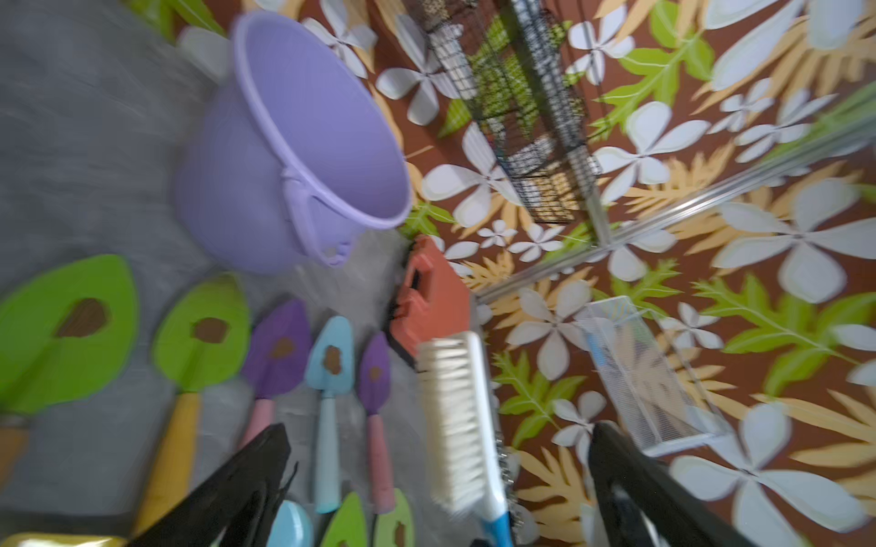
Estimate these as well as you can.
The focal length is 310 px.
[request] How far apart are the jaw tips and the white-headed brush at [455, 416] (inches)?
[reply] 2.6
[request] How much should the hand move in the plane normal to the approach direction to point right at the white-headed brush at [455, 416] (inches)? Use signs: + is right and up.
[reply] 0.4, -1.8
